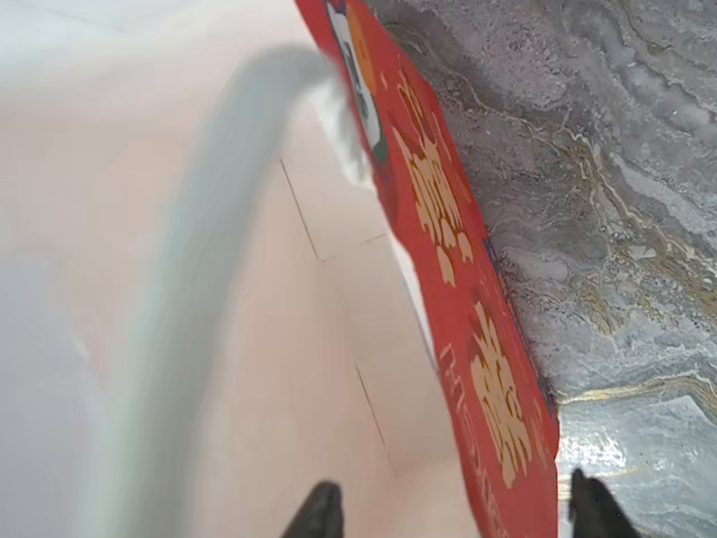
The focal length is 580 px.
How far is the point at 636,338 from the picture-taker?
1.102ft

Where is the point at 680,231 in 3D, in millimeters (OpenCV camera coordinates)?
(193, -20, 321)

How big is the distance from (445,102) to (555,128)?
7.1 cm

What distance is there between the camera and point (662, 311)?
0.329m

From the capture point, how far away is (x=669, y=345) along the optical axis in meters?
0.330

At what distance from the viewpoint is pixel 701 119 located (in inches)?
12.18

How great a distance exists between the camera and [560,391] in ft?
1.161

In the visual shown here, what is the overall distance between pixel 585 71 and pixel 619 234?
0.316 feet

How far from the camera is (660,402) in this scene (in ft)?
1.100

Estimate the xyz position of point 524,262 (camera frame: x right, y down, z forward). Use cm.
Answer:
(10.4, -0.5, 35.1)

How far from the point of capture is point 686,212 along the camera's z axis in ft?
1.044

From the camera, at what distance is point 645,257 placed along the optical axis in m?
0.329

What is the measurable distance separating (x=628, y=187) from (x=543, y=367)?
0.380 feet

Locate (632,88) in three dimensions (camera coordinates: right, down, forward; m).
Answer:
(0.167, -0.102, 0.320)

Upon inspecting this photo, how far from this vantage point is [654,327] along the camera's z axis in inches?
13.06
